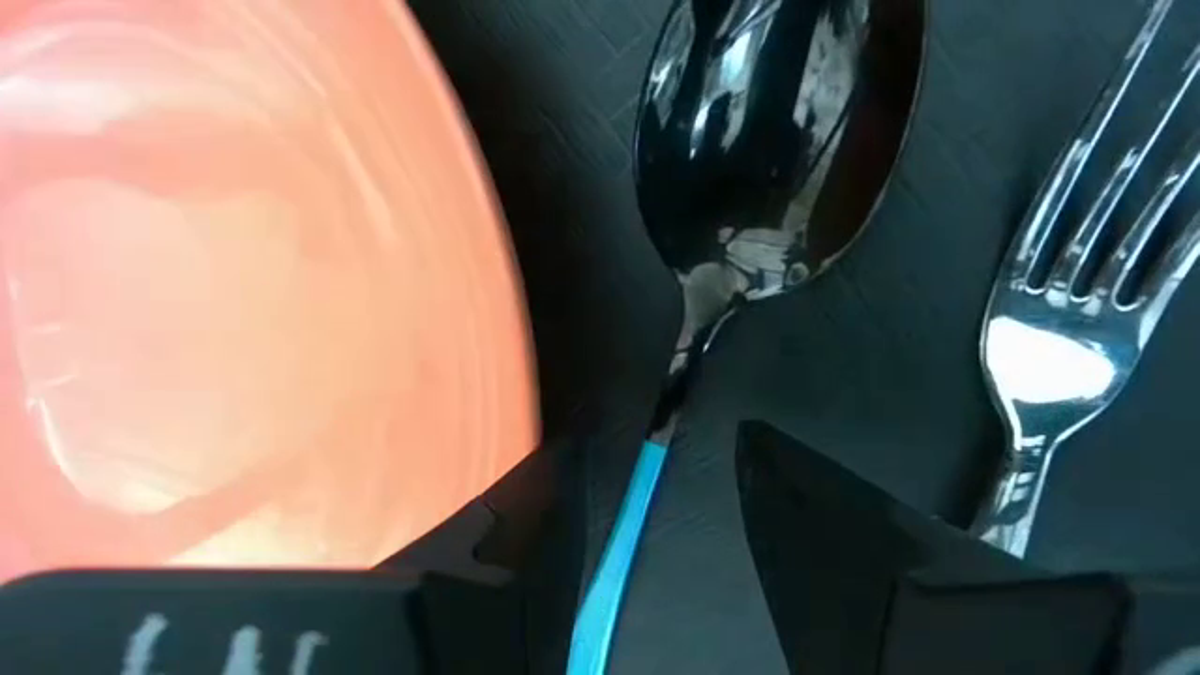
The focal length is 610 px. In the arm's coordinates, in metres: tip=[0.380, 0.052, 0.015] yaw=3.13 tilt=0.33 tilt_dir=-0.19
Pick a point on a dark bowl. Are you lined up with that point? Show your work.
Dark bowl: pixel (779, 130)
Going straight down, the gripper lands at: (679, 405)
Error right in the picture ≈ 0.015 m
Error up in the picture ≈ 0.054 m
Picture right, in the arm's axes = (cos(yaw), sin(yaw)) = (cos(3.13), sin(3.13)) = (-1.000, 0.012)
Picture up, in the arm's axes = (-sin(yaw), cos(yaw)) = (-0.012, -1.000)
Move = error right · picture right + error up · picture up = 0.015 · (-1.000, 0.012) + 0.054 · (-0.012, -1.000) = (-0.016, -0.054) m
Goal = tip + move = (0.380, 0.052) + (-0.016, -0.054) = (0.364, -0.002) m
Length of the move = √((-0.016)² + (-0.054)²) = 0.056 m
Lined up (within 0.02 m)? 0.056 ≥ 0.02, so no
